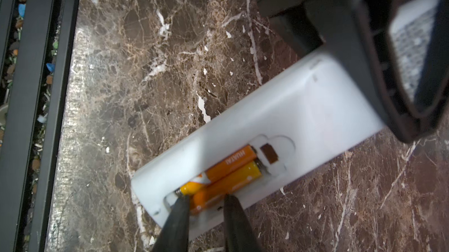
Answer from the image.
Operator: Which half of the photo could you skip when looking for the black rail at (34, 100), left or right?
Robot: right
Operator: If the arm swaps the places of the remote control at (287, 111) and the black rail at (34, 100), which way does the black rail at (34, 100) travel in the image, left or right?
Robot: right
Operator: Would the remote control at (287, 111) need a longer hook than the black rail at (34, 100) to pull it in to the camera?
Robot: no
